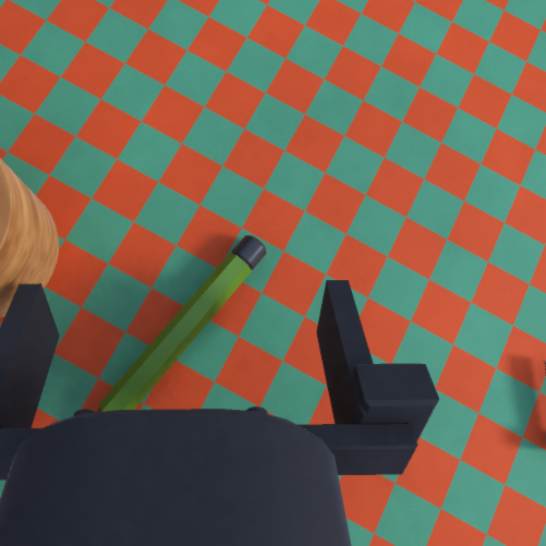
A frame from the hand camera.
Q1. How far is the pencil from my fingertips?
A1. 1.9cm.

Q2. How far must the arm move sideways so the gripper is aligned with the spot at pixel 329,108?
[A] 5.5cm left
[B] 5.5cm right
A2. [B] 5.5cm right

Q3. Forward gap along the gripper's axis between gripper tips and the spot at pixel 9,146?
[A] 8.8cm
[B] 6.2cm
A3. [B] 6.2cm

Q4. How far ahead along the tool axis is the spot at pixel 329,108 from the TCP?
[A] 17.8cm
[B] 8.4cm
A4. [B] 8.4cm

Q5. can u tell if the spot at pixel 9,146 is left or right of gripper
[A] right
[B] left
A5. [B] left

Q6. Find the left/right offset of the spot at pixel 8,146 relative to the tips of the gripper.
[A] 6.8cm left
[B] 6.8cm right
A6. [A] 6.8cm left

Q7. How far forward must the end effector still travel before its fingertips come level with the spot at pixel 8,146?
[A] 6.2cm
[B] 11.7cm
[C] 21.8cm
A7. [A] 6.2cm

